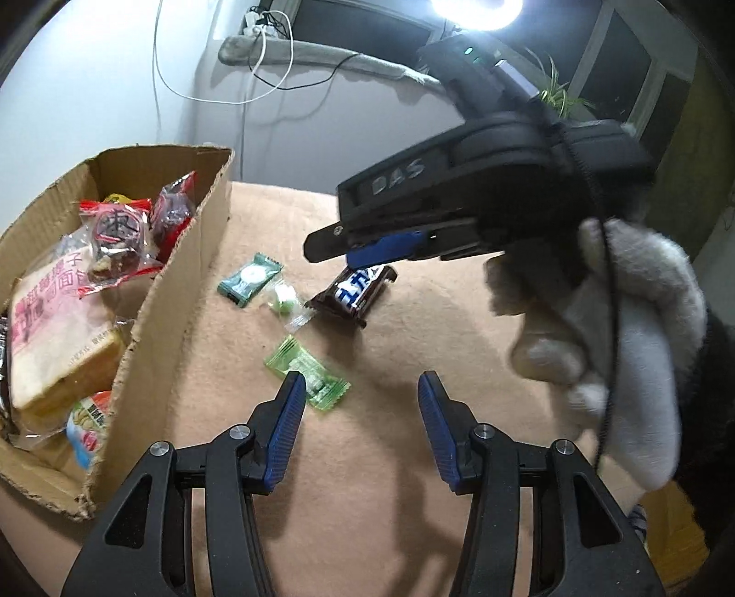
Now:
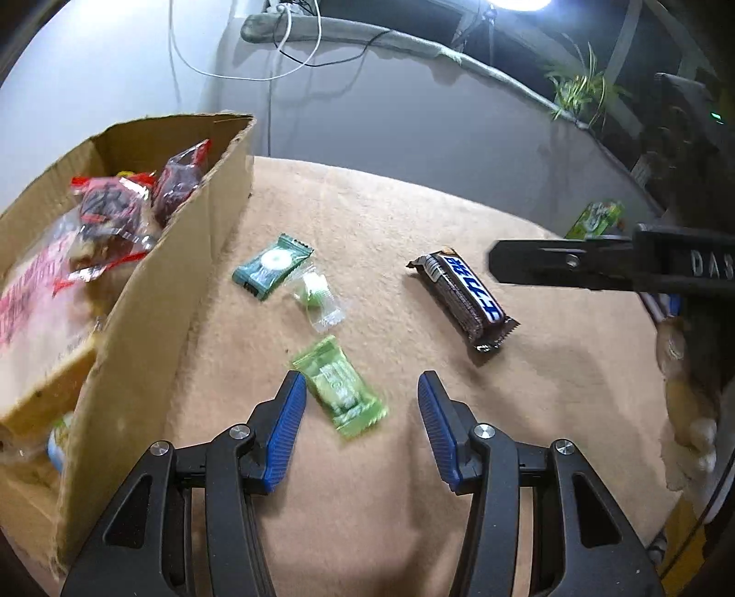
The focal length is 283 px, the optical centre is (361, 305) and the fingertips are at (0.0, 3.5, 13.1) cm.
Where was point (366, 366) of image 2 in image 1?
[330, 358]
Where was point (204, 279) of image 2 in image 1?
[196, 291]
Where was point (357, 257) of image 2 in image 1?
[320, 271]
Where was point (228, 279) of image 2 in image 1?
[214, 291]
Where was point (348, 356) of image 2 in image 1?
[314, 350]
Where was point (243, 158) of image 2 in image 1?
[224, 187]
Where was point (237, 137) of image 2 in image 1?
[221, 172]
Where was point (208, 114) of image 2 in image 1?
[193, 145]
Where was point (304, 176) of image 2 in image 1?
[275, 200]
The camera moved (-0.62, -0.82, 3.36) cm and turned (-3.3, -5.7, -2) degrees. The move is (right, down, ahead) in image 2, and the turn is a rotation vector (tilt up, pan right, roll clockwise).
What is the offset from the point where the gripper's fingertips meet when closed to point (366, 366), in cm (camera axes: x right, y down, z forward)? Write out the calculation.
Match in image 1: (330, 358)
Lens distortion: small
With the camera's turn undone = (330, 358) rotated by (3.3, 5.7, 2) degrees = (357, 340)
Shift in y = 340 - 366 = -26 px
Pixels from centre = 340 - 305 = 35 px
Depth = (focal length · move down - pixels from centre · move ahead) / shift = (283 · (-0.82) - 35 · 3.36) / (-26) = (-232.06 - 117.6) / (-26) = -349.66 / (-26) = 13.4 cm
Right of the camera = (x - centre x) · depth / focal length = (366 - 361) · 13.4 / 283 = 0.2 cm
Down from the camera = (y - centre y) · depth / focal length = (366 - 305) · 13.4 / 283 = 2.9 cm
From the fingertips = (right, down, depth) - fingertips = (0.2, 2.9, 13.4) - (0.0, 3.5, 13.1) = (0.2, -0.6, 0.3) cm
Between the fingers? maybe
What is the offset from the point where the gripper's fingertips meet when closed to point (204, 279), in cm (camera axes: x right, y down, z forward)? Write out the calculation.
Match in image 1: (196, 291)
Lens distortion: too large to triangulate
Depth ≈ 13.0 cm
Right of the camera ≈ -8.1 cm
Down from the camera ≈ -1.3 cm
From the fingertips = (right, down, depth) - fingertips = (-8.1, -1.3, 13.0) - (0.0, 3.5, 13.1) = (-8.1, -4.8, -0.1) cm
Between the fingers? no
